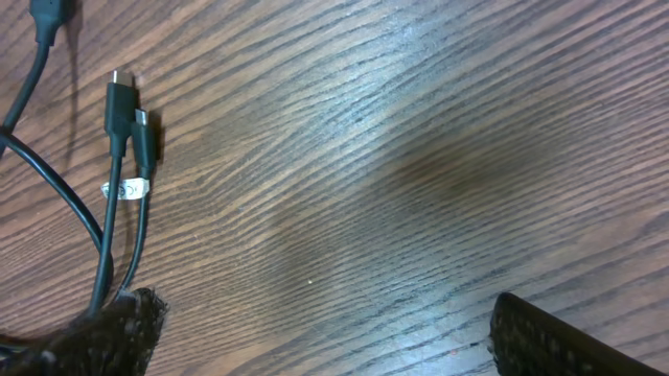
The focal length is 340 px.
Input: Gust hitting the plug near (47, 17) on its centre-facing side: would it move left or right in the photo?
Output: left
Input: Which half of the frame is the worse place to drop a tool that must not touch the plug near (47, 17), right or left?
Output: left
